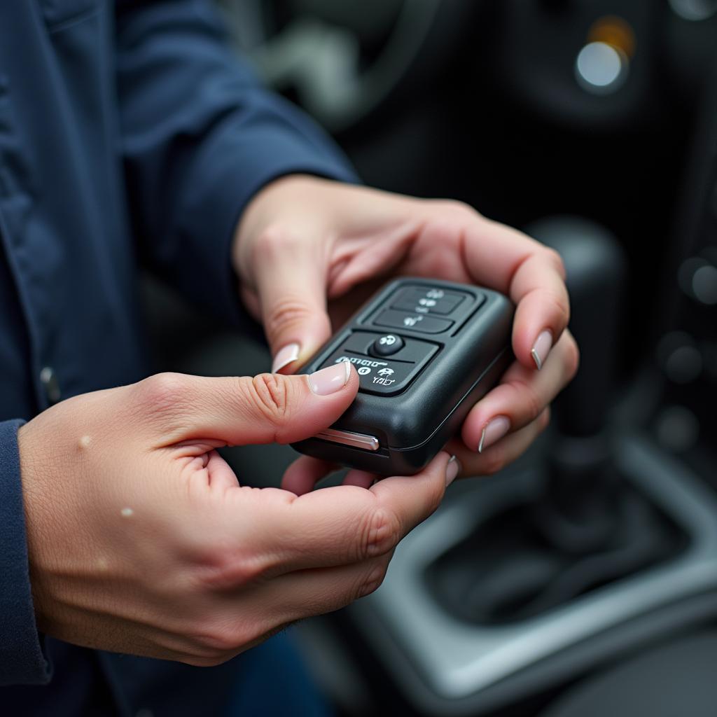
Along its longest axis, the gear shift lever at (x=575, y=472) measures 8 inches.
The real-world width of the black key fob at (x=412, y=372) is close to 2 inches.
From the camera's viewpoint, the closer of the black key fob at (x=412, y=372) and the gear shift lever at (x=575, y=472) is the black key fob.
